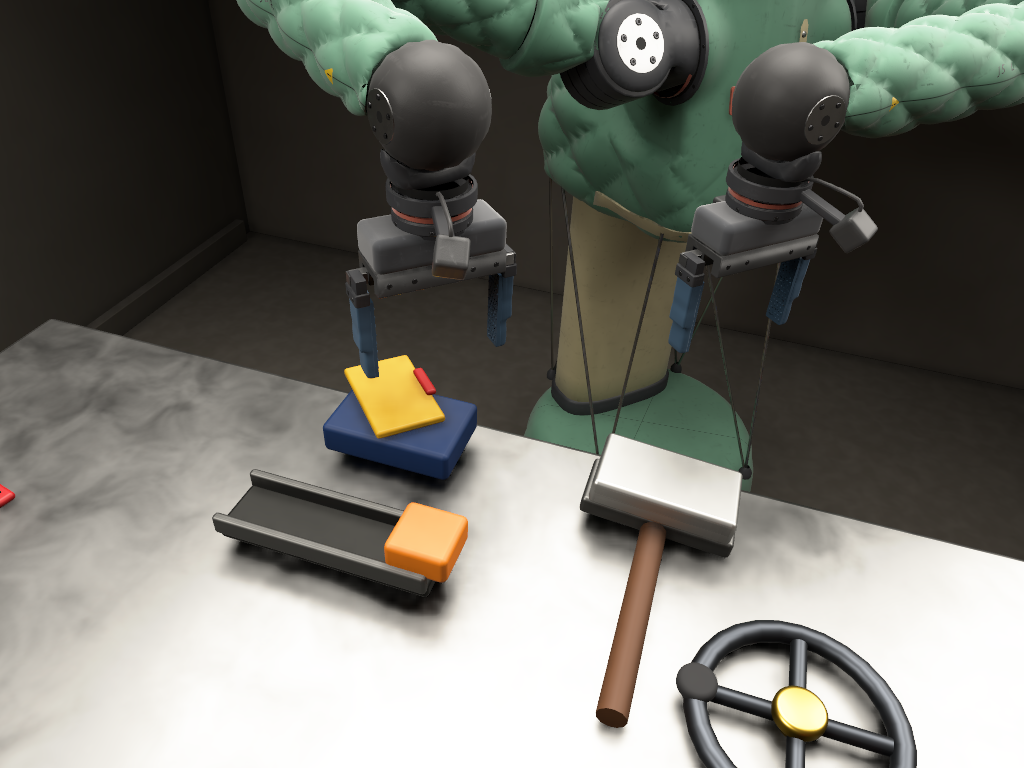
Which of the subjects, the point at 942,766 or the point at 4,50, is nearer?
the point at 942,766

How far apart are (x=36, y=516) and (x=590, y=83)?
844 mm

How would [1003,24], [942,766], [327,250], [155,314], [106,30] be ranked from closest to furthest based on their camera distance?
1. [942,766]
2. [1003,24]
3. [106,30]
4. [155,314]
5. [327,250]

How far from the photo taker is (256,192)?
273.1 centimetres

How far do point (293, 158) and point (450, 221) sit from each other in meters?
2.285

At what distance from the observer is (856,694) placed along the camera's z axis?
0.548 m

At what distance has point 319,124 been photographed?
2.495 m

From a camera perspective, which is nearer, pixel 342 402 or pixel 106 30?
pixel 342 402

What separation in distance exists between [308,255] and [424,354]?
2.404 ft

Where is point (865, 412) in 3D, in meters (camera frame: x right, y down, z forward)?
(0.993, 0.080, 2.165)

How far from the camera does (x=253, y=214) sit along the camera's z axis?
2793 millimetres

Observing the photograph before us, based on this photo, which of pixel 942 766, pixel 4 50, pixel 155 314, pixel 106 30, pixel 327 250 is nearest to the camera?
pixel 942 766

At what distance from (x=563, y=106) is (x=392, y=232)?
2.778ft

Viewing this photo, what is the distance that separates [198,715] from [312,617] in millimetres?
99

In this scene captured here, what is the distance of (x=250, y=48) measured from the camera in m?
2.415

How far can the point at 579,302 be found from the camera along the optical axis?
1.593m

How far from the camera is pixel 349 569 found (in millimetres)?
582

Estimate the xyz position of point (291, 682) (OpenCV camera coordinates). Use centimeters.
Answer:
(-15.3, 20.7, 53.6)

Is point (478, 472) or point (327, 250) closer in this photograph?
point (478, 472)

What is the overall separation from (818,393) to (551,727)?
192.1 cm

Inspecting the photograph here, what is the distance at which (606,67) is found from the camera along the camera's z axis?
1.029 m

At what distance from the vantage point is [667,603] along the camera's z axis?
1.975 feet

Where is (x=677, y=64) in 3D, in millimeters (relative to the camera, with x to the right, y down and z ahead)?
(230, -444, 1073)
